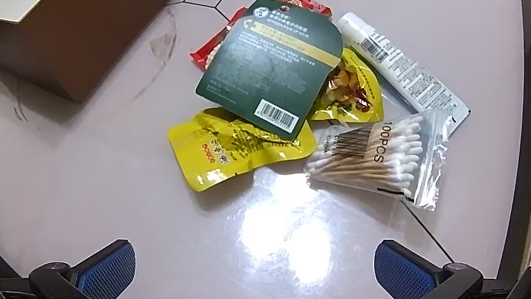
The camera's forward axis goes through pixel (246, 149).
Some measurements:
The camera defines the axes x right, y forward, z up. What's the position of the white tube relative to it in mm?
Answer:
146, 298, 52
